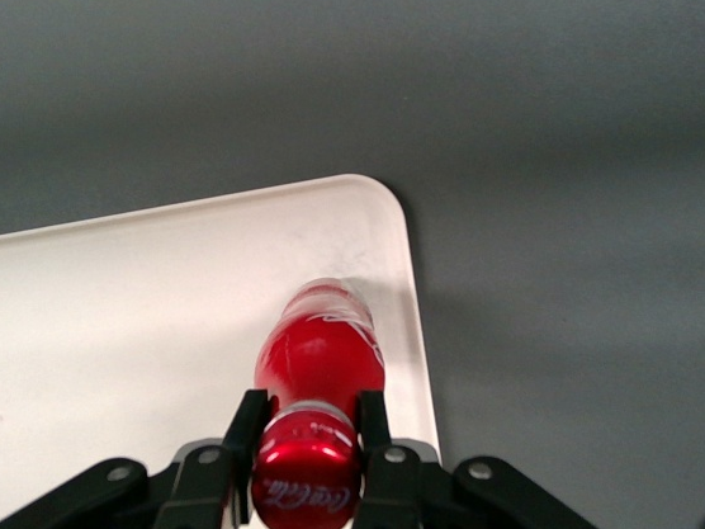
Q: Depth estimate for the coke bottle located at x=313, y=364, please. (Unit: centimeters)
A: About 16.4 cm.
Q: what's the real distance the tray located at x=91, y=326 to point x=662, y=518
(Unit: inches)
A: I'd say 15.5 in.
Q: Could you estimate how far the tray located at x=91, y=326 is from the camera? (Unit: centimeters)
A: Around 33.6 cm.
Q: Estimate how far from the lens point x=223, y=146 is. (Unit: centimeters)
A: It's about 32.5 cm away.
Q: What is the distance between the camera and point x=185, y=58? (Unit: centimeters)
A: Looks like 32.4 cm.
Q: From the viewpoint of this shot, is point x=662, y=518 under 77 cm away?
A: Yes
